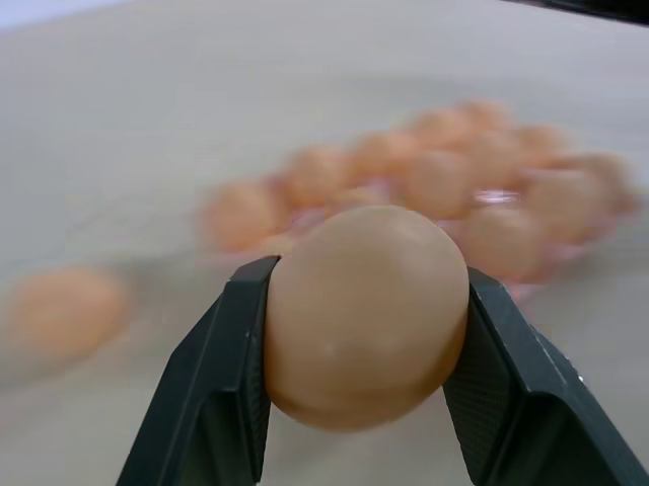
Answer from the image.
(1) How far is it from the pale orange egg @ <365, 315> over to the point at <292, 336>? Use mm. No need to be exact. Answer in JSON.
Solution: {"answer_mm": 13}
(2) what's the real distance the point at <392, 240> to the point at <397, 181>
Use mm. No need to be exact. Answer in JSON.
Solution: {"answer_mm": 154}
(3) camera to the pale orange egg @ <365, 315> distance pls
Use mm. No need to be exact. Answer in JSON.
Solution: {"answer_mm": 67}
